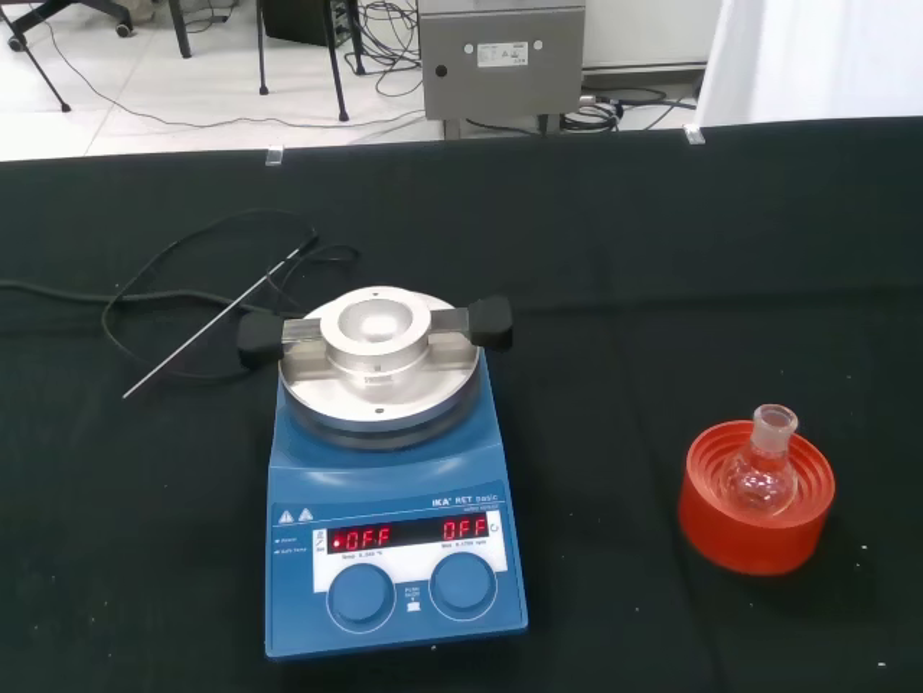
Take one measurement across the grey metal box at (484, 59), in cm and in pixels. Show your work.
Real span ≈ 41.2 cm
Edges: (423, 59), (581, 59)
Span in pixels = 581 - 423 = 158 px
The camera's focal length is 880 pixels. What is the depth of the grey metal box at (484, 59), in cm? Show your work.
Depth = focal length * real span / span in pixels = 880 * 41.2 / 158 = 229.5 cm
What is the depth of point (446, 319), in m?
0.625
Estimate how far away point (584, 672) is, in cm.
53.7
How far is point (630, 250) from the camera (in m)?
0.878
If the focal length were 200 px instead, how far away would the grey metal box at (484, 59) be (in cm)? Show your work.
Depth = focal length * real span / span in pixels = 200 * 41.2 / 158 = 52.2 cm
